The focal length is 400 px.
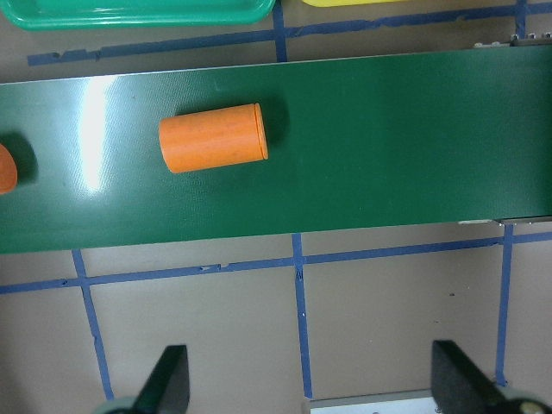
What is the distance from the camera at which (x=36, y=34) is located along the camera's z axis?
0.39m

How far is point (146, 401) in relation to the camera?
0.363 feet

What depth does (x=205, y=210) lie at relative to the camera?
36.2cm

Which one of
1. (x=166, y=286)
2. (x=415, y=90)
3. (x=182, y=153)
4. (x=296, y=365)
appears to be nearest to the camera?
(x=182, y=153)

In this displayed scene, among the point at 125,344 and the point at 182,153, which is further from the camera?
the point at 125,344

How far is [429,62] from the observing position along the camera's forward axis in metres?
0.33

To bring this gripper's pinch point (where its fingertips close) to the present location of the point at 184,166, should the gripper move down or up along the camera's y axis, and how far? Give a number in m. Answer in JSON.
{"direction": "up", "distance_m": 0.091}

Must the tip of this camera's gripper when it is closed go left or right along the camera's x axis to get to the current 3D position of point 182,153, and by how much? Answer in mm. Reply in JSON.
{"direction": "left", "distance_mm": 87}

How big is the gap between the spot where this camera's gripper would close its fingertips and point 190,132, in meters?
0.21

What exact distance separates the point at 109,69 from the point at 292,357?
0.38 metres

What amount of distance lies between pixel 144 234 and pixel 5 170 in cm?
12.4

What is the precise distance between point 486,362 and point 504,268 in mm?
126

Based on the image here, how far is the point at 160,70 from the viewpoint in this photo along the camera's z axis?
0.40 meters

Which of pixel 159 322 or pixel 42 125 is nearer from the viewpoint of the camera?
pixel 42 125

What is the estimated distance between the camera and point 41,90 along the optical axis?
33.5 centimetres

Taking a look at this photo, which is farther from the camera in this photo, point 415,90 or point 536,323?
point 536,323

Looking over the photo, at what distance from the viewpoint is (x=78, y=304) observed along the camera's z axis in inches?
18.24

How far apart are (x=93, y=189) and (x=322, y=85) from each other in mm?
219

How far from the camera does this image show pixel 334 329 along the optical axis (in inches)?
18.80

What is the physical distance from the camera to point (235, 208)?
1.188 ft

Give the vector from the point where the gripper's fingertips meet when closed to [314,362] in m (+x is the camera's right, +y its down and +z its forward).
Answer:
(0.033, 0.132, 0.329)

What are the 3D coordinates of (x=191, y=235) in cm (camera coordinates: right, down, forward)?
(-7.8, 2.6, 36.6)

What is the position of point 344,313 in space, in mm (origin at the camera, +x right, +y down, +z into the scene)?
(78, 125, 472)

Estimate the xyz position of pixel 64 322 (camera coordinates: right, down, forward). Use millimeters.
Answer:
(-250, 135, 469)

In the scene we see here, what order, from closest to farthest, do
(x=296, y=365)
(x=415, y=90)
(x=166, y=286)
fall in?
1. (x=415, y=90)
2. (x=166, y=286)
3. (x=296, y=365)

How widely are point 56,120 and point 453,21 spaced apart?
37.8 centimetres

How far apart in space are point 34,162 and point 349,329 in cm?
37.3
